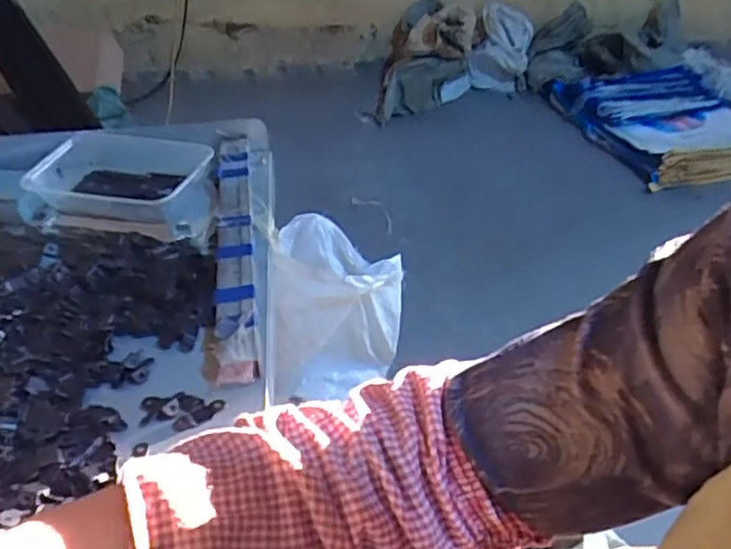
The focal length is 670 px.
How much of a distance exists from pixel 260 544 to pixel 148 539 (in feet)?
0.171

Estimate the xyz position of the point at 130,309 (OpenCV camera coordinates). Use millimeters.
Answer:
(-185, 28, 524)

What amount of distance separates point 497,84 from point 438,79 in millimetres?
327

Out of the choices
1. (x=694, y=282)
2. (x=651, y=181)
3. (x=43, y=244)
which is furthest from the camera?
(x=651, y=181)

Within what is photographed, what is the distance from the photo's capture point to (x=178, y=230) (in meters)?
0.620

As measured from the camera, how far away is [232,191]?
25.29 inches

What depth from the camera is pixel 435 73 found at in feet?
8.643

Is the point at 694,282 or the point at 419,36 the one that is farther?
the point at 419,36

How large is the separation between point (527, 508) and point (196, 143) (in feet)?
1.650

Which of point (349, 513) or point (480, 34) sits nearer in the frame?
point (349, 513)

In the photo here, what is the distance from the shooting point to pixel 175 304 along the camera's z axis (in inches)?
20.93

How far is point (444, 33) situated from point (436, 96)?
0.263 meters

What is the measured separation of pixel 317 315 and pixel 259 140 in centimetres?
61.4

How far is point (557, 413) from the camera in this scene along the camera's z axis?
1.047 ft

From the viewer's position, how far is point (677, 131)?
2.399 meters

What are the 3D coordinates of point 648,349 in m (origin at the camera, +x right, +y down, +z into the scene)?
(0.123, 0.033, 0.291)

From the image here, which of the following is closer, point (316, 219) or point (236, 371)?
point (236, 371)

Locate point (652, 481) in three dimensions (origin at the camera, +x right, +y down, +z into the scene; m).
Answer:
(0.131, 0.095, 0.304)

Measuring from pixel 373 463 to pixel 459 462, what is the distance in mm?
47

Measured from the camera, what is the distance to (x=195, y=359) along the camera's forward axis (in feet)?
1.624

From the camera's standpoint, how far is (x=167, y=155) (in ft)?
2.288

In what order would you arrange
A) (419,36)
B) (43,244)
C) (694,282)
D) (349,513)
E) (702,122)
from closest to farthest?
1. (694,282)
2. (349,513)
3. (43,244)
4. (702,122)
5. (419,36)

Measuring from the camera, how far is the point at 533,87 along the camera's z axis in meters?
2.736
